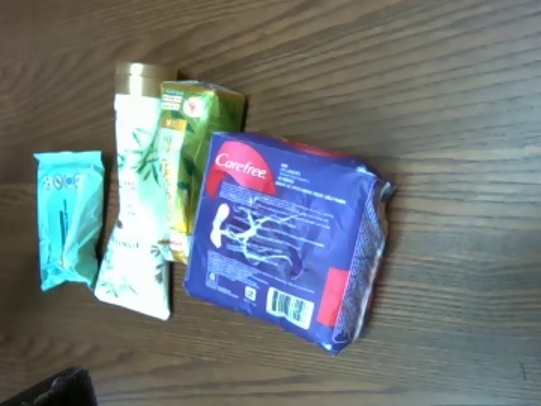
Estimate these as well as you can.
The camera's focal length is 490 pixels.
| point (209, 325) observed depth (centimeters) | 41.8 |
| farther target (point (365, 116), point (129, 336)) | point (129, 336) |
| depth of point (53, 330) (centimeters) | 52.1 |
| viewer distance to point (313, 334) (centimeters) | 30.5 |
| point (313, 334)–point (442, 0) distance (centimeters) | 23.5 |
